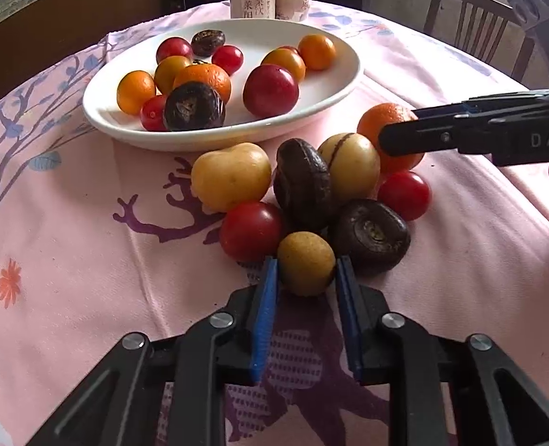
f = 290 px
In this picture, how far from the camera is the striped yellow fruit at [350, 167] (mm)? About 138 millimeters
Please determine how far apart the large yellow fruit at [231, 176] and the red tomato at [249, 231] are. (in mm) About 28 millimeters
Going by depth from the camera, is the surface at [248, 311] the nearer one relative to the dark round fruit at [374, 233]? Yep
